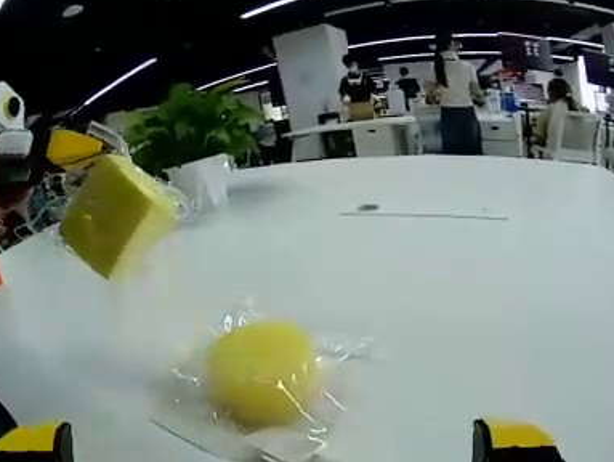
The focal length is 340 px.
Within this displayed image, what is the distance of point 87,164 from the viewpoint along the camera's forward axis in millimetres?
237

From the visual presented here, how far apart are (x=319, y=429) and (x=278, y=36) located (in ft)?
20.513

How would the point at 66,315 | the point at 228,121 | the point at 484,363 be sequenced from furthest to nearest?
the point at 228,121 > the point at 66,315 > the point at 484,363

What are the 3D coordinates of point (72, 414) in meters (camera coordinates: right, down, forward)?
(-0.210, 0.160, 0.216)

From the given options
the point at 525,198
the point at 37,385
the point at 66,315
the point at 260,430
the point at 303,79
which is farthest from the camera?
the point at 303,79

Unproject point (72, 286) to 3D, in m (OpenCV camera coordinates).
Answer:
(-0.433, 0.091, 0.513)

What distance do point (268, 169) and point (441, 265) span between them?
0.946 meters

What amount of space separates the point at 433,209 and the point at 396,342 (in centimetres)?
35.5

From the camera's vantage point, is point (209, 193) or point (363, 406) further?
point (209, 193)

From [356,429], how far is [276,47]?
6261 millimetres

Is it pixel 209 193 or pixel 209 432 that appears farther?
pixel 209 193

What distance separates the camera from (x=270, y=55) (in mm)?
5541

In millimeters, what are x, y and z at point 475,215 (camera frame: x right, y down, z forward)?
(275, -32, 504)

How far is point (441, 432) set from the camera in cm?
17.3

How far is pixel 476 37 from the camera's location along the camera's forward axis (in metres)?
5.004

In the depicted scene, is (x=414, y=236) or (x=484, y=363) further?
(x=414, y=236)

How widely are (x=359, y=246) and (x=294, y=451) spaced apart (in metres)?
0.318

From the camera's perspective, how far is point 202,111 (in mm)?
746

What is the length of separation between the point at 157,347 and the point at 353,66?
4.629 meters

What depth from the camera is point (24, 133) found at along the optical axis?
0.652 feet

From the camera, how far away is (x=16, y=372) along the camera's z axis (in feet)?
0.908

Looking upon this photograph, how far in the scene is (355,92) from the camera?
4.103 metres

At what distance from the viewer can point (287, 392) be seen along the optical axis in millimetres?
195
